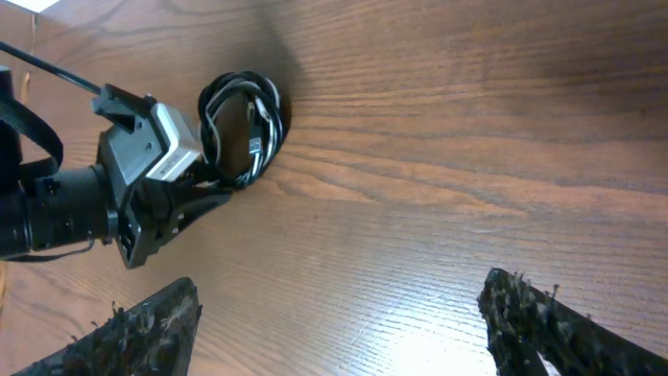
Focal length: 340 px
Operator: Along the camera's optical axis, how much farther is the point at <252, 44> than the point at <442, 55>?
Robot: ~11.2 cm.
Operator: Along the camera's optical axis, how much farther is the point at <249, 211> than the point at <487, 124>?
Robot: ~11.5 cm.
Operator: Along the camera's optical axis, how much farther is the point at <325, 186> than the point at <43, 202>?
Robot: ~7.2 cm.
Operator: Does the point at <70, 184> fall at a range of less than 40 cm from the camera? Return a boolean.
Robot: True
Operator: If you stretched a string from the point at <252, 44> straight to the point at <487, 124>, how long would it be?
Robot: ~25.7 cm.
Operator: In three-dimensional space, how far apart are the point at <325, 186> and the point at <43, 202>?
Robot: ~20.2 cm.
